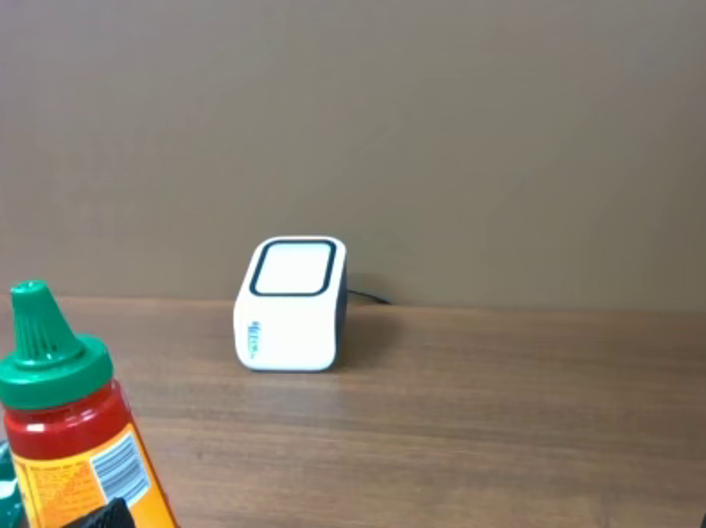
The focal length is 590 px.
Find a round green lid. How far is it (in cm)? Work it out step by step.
Location: (54, 369)
Edges: (53, 300), (53, 406)
Apparent size = 406 − 300 = 106 px
True size ≈ 4.1 cm
Depth = focal length × true size ÷ apparent size = 590 × 4.1 ÷ 106 = 22.8 cm
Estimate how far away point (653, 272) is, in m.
0.597
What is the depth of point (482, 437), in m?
0.426
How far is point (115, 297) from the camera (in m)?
0.680
